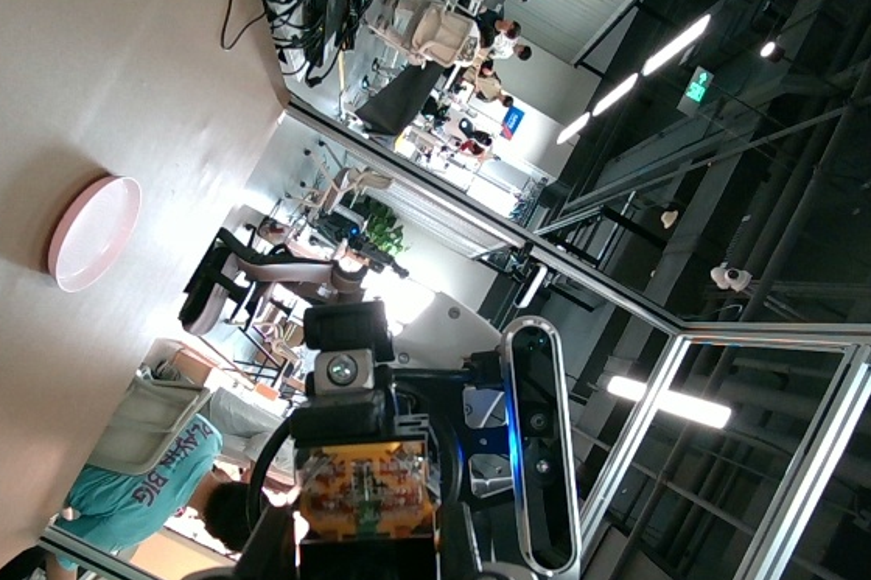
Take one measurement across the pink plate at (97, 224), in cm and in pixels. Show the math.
Actual size ≈ 18.1 cm
Opposite edges: (64, 289), (119, 178)
Size in the image = √((119 − 64)² + (289 − 178)²) = 124 px
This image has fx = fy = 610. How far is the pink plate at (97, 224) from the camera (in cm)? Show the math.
Depth = focal length × actual size / size in the image = 610 × 18.1 / 124 = 89.0 cm
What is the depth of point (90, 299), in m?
1.009
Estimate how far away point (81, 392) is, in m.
1.203
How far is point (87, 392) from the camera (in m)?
1.233
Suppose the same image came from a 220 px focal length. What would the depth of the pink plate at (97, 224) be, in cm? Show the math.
Depth = focal length × actual size / size in the image = 220 × 18.1 / 124 = 32.1 cm
